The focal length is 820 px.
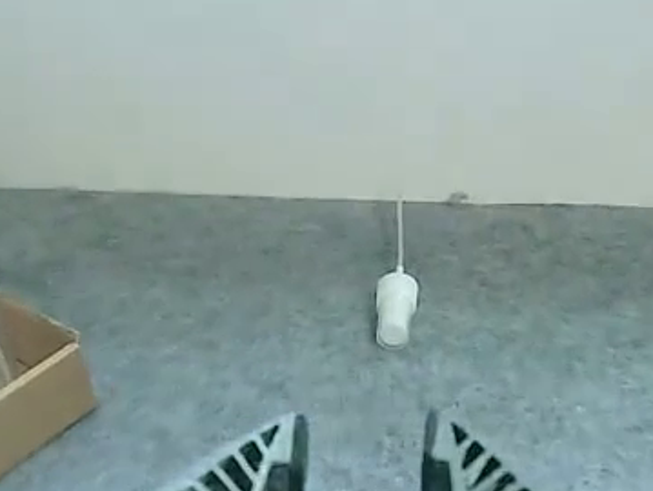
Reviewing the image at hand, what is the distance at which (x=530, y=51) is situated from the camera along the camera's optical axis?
481mm

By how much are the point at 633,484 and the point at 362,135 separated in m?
0.27

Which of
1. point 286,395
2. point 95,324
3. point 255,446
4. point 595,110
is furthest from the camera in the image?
point 595,110

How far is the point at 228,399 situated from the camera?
15.71 inches

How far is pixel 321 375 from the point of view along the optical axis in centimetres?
40.9

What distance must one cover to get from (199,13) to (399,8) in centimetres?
11.9

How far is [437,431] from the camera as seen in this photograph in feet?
0.37

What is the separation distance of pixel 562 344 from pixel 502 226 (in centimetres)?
11.4

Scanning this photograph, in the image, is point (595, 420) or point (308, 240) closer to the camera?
point (595, 420)

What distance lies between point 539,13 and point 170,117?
23.8 cm

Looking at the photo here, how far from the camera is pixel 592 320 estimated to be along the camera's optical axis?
0.43m

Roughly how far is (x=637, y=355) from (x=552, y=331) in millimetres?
44

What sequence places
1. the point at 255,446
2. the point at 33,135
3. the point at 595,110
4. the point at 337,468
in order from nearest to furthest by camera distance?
the point at 255,446, the point at 337,468, the point at 595,110, the point at 33,135

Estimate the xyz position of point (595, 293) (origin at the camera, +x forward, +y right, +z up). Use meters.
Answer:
(0.452, 0.151, -0.027)

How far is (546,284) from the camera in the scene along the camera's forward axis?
0.46 m

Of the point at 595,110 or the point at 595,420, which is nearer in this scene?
the point at 595,420

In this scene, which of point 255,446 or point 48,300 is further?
point 48,300

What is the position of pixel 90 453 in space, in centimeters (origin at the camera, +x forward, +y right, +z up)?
(37.5, -10.7, -9.5)

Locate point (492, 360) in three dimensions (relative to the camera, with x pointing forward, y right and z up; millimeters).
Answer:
(411, 84, -59)

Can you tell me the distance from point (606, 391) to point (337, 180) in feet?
0.76

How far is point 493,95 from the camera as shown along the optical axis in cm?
49.8

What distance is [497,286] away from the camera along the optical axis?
46.2 cm

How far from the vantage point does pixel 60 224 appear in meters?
0.54
